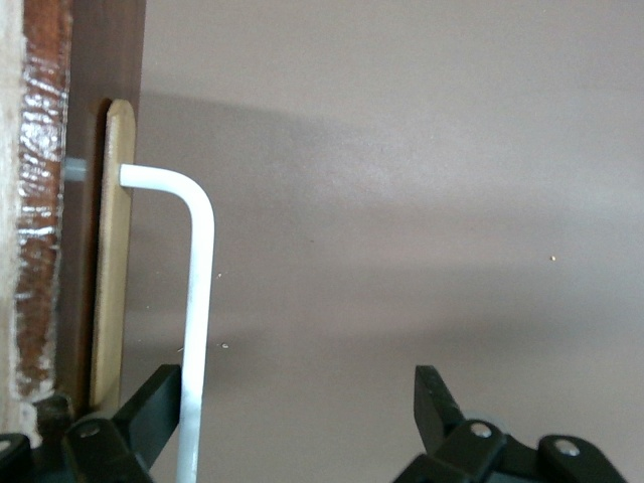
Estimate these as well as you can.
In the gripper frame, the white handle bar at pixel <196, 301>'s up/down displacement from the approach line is 4.7 centimeters up.
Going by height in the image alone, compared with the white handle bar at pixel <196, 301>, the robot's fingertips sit lower.
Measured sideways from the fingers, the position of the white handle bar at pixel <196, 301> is 3.2 centimeters left.
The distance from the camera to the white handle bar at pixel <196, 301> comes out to 12.8 centimeters.
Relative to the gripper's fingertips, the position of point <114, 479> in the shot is lower.
